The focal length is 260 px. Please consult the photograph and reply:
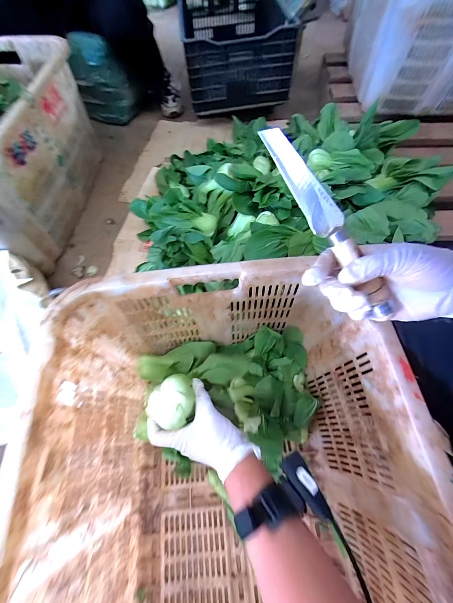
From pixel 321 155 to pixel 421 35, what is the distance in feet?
1.73

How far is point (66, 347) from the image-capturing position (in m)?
0.37

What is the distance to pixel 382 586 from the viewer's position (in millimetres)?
401

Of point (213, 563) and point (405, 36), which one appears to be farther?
point (405, 36)

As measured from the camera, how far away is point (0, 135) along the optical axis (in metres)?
0.54

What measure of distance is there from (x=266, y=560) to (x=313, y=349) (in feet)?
1.18

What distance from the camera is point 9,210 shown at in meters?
0.60

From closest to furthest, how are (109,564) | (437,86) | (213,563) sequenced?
(109,564)
(213,563)
(437,86)

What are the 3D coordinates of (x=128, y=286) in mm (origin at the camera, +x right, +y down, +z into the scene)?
(-145, -24, 381)

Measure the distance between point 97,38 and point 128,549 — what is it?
1.41 meters

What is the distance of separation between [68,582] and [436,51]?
1.38 meters

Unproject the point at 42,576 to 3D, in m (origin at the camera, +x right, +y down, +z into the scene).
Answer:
(-0.210, 0.312, 0.302)

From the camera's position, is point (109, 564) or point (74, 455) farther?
point (109, 564)

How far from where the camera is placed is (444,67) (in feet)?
2.48

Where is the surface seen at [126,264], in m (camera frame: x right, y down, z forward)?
(-0.304, -0.117, 0.780)

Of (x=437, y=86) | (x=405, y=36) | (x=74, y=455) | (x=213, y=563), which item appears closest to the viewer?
(x=74, y=455)

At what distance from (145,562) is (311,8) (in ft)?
5.24

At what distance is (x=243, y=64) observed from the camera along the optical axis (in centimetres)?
85.0

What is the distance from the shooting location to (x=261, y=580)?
0.24 meters

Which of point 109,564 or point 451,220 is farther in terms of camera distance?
point 451,220

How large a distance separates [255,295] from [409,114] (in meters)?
0.98

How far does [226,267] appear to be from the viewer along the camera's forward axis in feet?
1.27

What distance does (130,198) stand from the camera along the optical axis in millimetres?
934
